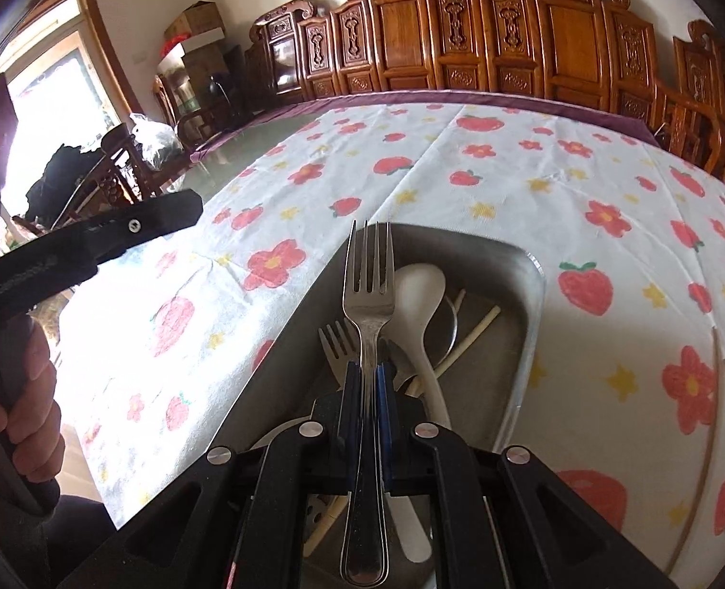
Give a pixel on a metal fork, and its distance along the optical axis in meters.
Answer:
(368, 293), 0.150 meters

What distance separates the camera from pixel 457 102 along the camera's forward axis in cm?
79.3

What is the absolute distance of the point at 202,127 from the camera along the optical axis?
1300 millimetres

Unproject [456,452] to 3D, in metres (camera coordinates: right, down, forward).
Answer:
(0.025, 0.042, 0.067)

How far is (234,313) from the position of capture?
0.252 m

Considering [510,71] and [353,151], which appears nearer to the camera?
[353,151]

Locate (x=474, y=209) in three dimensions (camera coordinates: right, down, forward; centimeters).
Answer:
(10.6, -8.1, 25.8)

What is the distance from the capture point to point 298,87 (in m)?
1.289

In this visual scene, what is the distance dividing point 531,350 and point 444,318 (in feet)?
0.195

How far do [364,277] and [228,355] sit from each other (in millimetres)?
145

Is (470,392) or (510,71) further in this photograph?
(510,71)

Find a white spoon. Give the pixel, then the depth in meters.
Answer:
(420, 303), 0.165 meters

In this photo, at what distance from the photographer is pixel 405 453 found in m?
0.073

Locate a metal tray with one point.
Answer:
[523,360]

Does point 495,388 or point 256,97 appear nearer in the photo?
point 495,388

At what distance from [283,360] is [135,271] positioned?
0.416 meters

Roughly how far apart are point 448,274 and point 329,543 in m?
0.185

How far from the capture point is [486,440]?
0.138 meters

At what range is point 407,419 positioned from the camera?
3.43 inches

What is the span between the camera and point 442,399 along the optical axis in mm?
148
